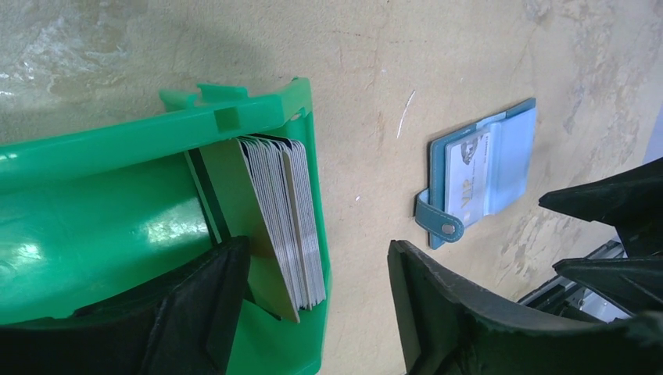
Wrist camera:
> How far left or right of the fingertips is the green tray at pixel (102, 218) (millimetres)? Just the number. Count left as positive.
99
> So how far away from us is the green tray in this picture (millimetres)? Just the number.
151
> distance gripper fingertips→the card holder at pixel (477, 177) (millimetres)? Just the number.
205
